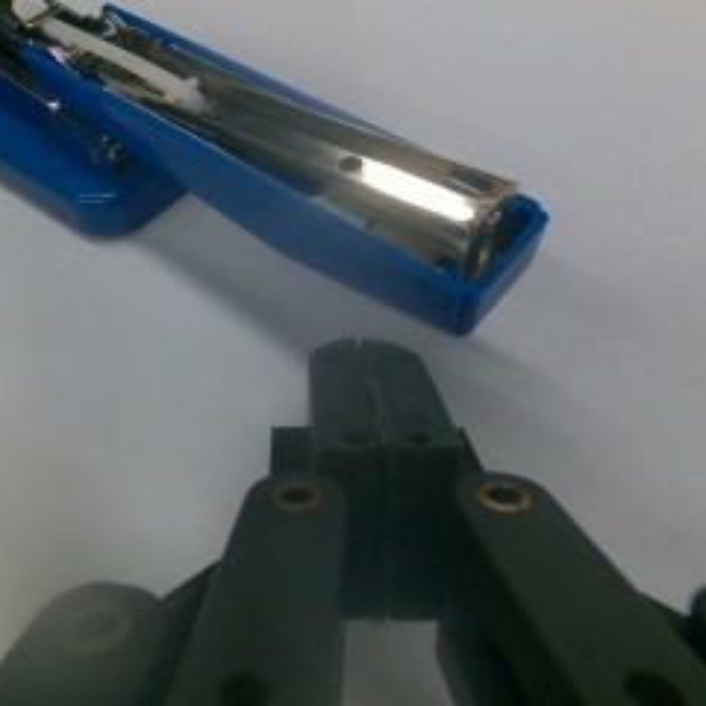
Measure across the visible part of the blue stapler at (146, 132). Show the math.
Real size ~ 4.6 cm
Edges: (102, 234), (187, 40)
Size in pixels = sqrt((187 - 102)**2 + (234 - 40)**2) = 212 px
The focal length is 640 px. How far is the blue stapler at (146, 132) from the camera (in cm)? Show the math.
Depth = focal length * real size / size in pixels = 640 * 4.6 / 212 = 13.9 cm
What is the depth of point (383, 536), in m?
0.074
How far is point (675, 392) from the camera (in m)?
0.123
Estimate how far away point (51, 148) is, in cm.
15.2
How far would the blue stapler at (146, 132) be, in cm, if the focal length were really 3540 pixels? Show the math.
Depth = focal length * real size / size in pixels = 3540 * 4.6 / 212 = 76.8 cm
